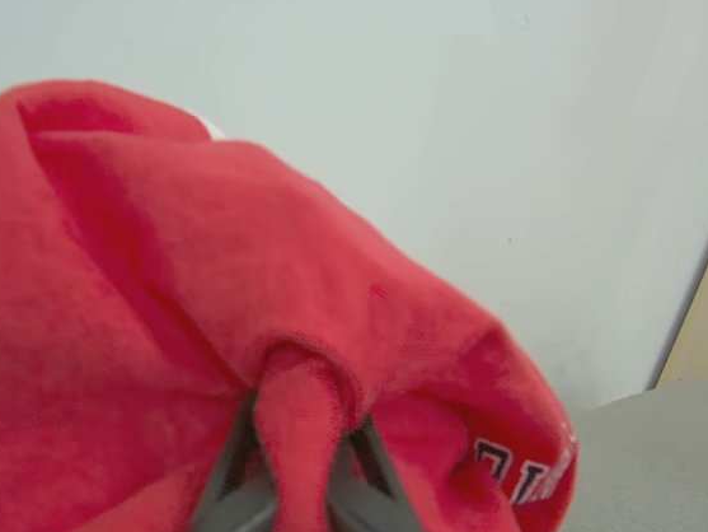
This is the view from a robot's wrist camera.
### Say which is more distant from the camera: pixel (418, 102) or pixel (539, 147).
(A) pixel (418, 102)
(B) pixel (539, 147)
B

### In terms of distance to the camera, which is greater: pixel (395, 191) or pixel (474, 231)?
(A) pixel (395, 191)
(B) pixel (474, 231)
B

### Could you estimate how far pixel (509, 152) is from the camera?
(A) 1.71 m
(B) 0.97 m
B

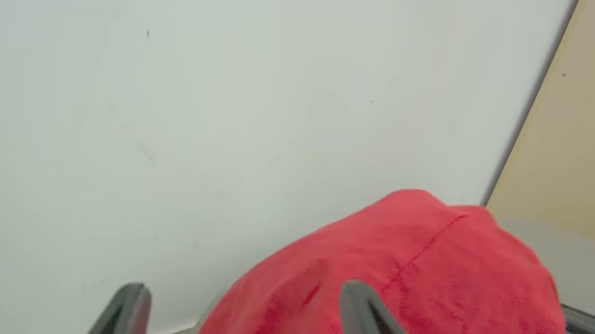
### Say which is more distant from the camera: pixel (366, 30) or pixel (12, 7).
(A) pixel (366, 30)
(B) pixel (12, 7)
A

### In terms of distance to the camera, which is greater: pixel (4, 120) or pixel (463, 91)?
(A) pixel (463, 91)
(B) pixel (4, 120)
A

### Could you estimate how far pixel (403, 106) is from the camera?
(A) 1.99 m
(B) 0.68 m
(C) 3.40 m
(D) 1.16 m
D

